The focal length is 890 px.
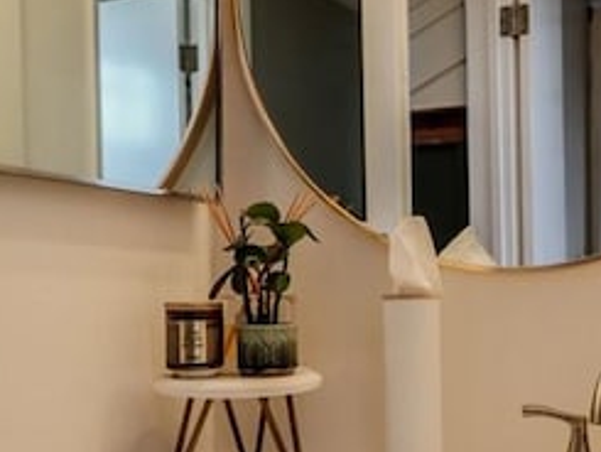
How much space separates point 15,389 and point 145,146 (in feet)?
1.10

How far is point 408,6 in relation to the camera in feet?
3.79

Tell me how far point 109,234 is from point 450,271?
0.41 metres

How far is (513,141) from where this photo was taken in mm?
1066

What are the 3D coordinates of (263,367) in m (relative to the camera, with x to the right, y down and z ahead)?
(-0.04, 0.17, 1.06)

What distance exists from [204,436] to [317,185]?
0.39m

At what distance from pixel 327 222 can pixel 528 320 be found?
306 mm

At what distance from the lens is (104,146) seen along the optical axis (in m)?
1.09

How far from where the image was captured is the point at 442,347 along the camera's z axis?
110 cm

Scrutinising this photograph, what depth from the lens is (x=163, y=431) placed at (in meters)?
1.18

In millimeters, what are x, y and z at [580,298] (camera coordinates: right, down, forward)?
(334, 86, 1020)

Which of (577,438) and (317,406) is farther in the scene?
(317,406)

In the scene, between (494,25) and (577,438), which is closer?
(577,438)

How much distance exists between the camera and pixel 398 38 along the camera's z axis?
116 centimetres

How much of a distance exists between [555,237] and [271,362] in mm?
371

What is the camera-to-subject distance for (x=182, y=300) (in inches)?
48.5

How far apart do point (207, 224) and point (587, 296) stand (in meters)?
0.54

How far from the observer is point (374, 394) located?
114 centimetres

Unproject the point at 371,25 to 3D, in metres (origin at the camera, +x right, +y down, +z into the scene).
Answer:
(0.10, -0.26, 1.19)

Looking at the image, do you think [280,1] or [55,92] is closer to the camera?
[55,92]

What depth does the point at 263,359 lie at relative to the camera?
1.06m
